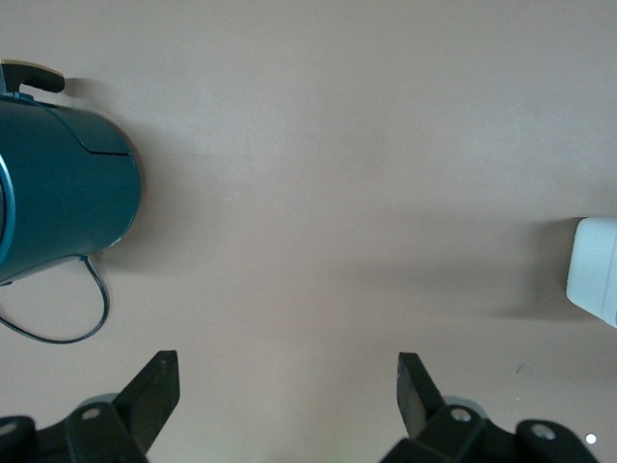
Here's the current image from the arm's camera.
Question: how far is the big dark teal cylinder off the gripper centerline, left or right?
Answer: 0.276 m to the left

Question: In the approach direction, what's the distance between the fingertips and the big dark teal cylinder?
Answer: 0.284 m

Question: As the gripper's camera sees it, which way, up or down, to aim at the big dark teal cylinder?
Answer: Up

